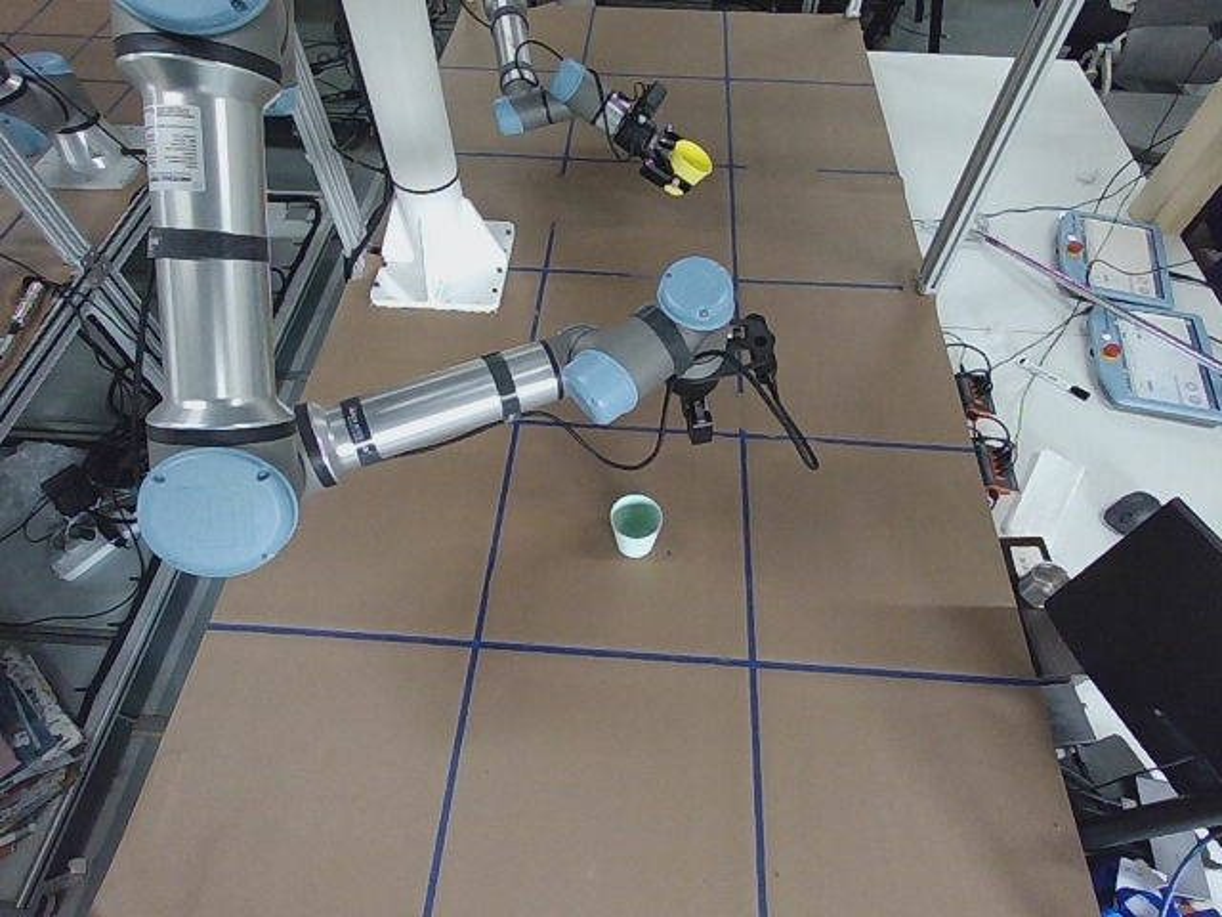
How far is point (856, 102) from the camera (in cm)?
186.8
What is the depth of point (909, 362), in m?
1.339
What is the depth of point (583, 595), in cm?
106.5
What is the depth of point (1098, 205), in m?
1.771
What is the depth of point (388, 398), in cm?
76.7
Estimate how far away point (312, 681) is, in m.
0.992
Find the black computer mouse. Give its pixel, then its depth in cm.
(1125, 511), 123.2 cm
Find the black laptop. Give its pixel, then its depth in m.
(1144, 625), 0.830 m
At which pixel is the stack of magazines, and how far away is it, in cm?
(41, 746), 151.8 cm
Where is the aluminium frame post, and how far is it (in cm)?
(1051, 33), 101.5 cm
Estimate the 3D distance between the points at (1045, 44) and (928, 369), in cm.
53.1
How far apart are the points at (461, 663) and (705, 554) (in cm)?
40.1
